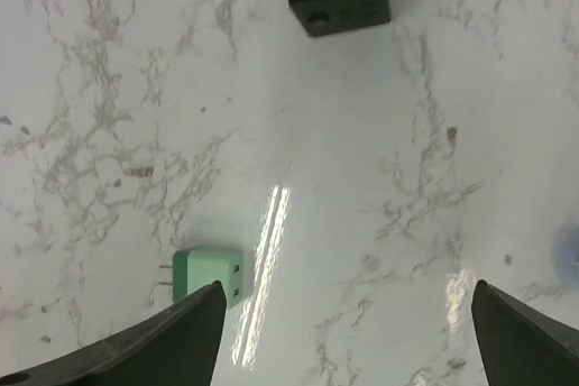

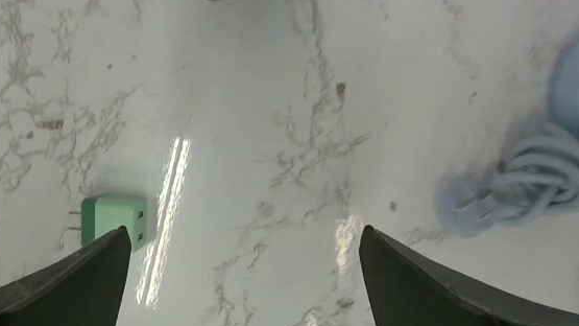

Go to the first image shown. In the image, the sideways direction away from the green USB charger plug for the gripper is right.
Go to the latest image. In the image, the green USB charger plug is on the left.
